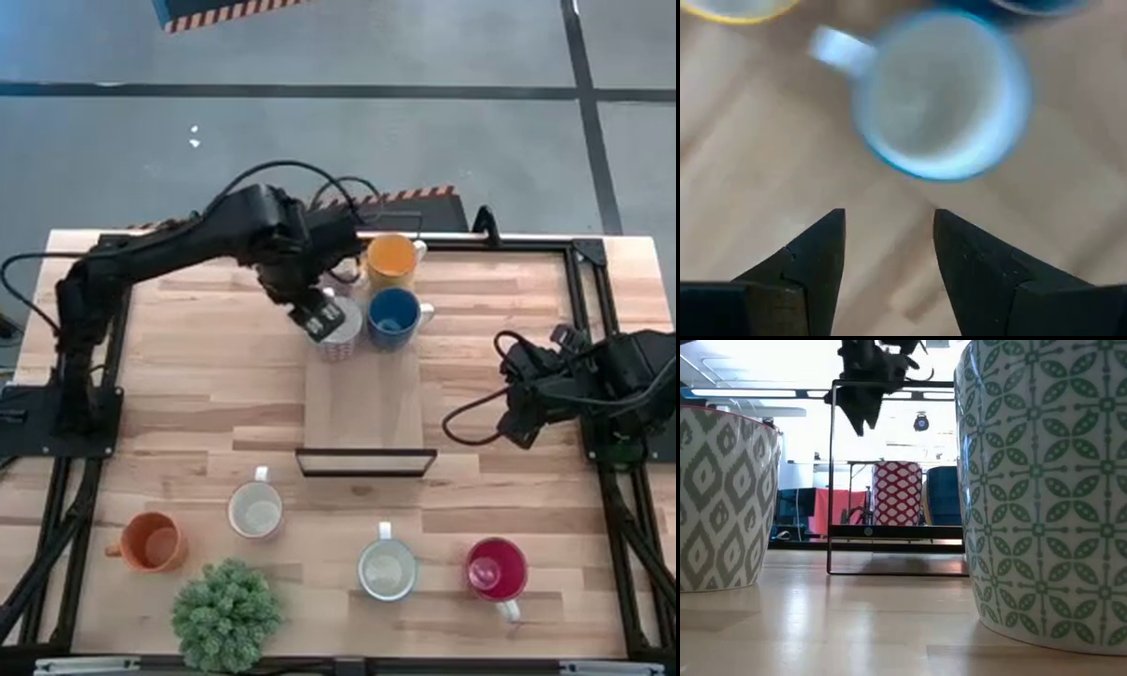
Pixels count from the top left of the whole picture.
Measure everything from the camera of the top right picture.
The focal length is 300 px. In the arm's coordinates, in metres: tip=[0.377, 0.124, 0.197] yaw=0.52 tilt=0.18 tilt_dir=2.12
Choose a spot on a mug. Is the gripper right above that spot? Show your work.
Mug: pixel (941, 95)
Going straight down, the gripper lands at: (878, 156)
Offset right in the image ~ 0.027 m
Offset up in the image ~ 0.050 m
Image right, in the arm's axes = (cos(yaw), sin(yaw)) = (cos(0.52), sin(0.52)) = (0.868, 0.497)
Image up, in the arm's axes = (-sin(yaw), cos(yaw)) = (-0.497, 0.868)
Move = offset right * image right + offset up * image up = 0.027 * (0.868, 0.497) + 0.050 * (-0.497, 0.868) = (-0.001, 0.057) m
Goal = tip + move = (0.377, 0.124) + (-0.001, 0.057) = (0.376, 0.181) m
Length of the move = sqrt((-0.001)**2 + 0.057**2) = 0.057 m
Lined up (within 0.02 m)? 0.057 >= 0.02, so no
